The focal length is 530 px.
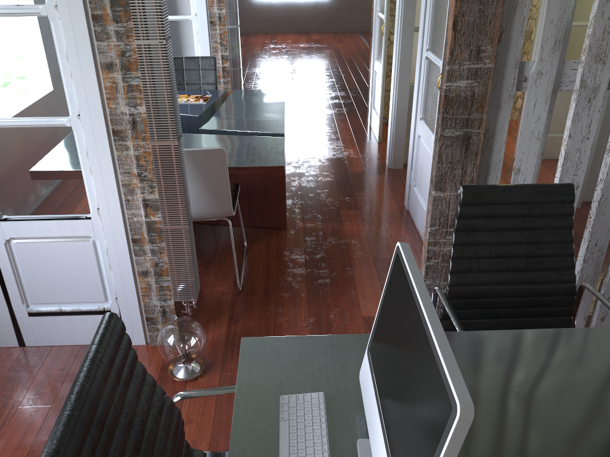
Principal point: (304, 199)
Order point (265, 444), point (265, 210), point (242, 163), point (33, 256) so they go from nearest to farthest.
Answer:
point (265, 444) → point (33, 256) → point (242, 163) → point (265, 210)

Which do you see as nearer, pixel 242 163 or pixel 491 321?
pixel 491 321

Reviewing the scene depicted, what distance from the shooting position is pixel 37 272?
8.11 ft

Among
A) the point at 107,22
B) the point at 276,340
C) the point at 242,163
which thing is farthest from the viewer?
the point at 242,163

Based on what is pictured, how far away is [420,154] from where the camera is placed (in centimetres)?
358

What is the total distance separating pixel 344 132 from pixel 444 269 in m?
3.28

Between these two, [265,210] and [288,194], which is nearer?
[265,210]

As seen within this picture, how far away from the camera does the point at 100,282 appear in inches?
98.7

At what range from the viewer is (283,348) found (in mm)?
1569

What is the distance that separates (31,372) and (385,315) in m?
2.03

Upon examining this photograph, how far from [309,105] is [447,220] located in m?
4.35

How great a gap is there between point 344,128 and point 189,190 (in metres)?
3.18

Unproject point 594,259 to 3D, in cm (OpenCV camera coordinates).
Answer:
(134, 28, 244)

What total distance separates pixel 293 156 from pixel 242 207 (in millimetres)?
1384

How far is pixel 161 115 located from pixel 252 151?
1152 millimetres

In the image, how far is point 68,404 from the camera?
1.02 m

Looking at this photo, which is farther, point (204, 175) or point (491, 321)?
point (204, 175)

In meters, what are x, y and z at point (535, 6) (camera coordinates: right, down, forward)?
(2.32, -1.94, 5.31)

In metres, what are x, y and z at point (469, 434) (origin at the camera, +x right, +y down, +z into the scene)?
(0.40, 0.58, 1.30)

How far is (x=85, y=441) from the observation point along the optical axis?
1.03m

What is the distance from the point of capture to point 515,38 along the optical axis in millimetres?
1979

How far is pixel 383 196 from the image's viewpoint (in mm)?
4153

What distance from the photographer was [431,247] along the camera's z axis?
7.65ft
